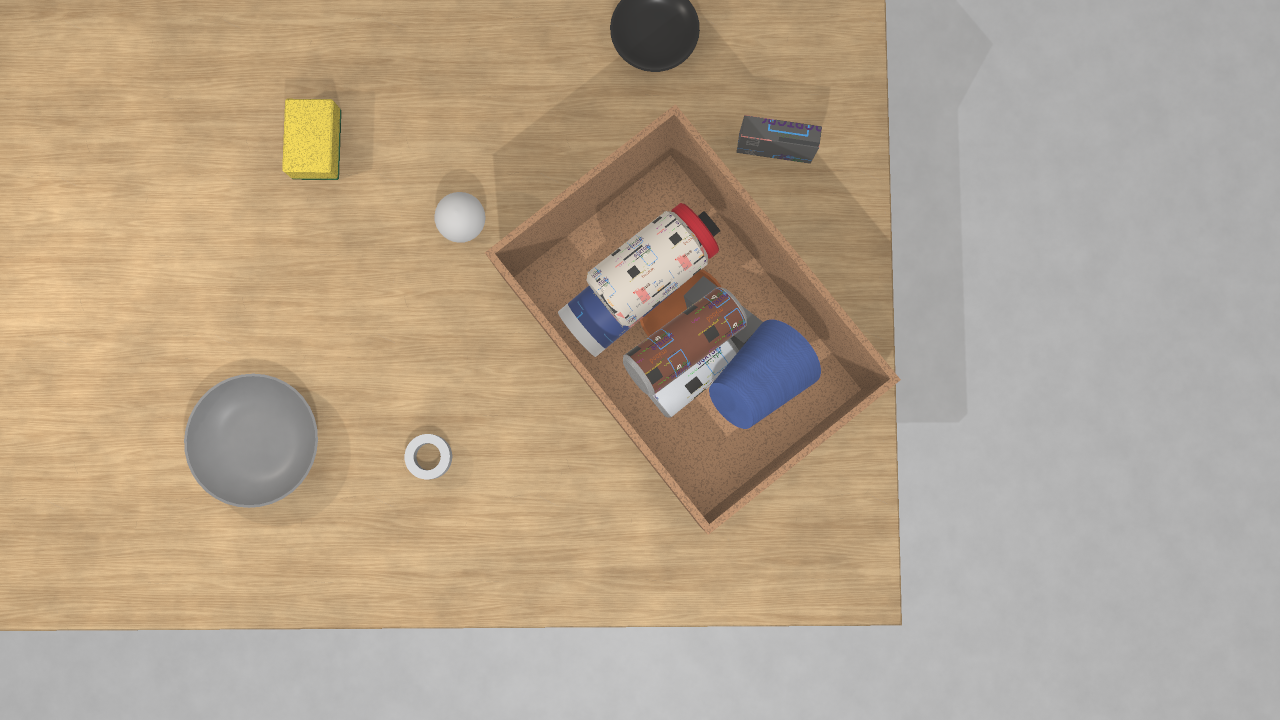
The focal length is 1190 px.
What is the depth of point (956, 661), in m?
2.171
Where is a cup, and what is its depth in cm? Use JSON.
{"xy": [765, 374], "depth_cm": 126.0}
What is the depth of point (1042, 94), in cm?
226.8
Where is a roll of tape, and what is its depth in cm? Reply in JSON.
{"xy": [413, 456], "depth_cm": 139.7}
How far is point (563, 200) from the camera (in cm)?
127.2
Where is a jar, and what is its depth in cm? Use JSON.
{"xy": [652, 264], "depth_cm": 125.9}
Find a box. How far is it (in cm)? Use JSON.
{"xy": [778, 139], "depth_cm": 137.7}
